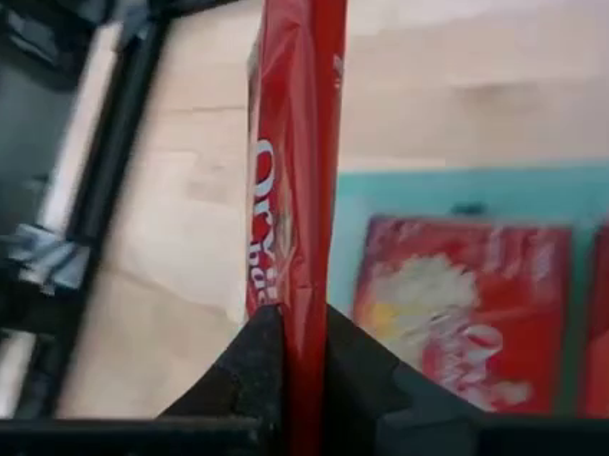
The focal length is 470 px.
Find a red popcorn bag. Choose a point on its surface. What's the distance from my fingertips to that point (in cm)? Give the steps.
Where the fingertips would meet: at (285, 323), depth ≈ 10.9 cm
Red popcorn bag: at (460, 300), depth ≈ 22.4 cm
Forward = object depth - fingertip depth = 22.4 - 10.9 = 11.5 cm
Right of the fingertips ≈ 9.6 cm
Down from the fingertips ≈ 0.9 cm
Straight-line distance = √(forward² + right² + down²) = √(11.5² + 9.6² + 0.9²) = 15.0 cm
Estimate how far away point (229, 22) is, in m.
0.465
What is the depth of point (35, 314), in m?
0.487
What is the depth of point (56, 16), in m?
2.557
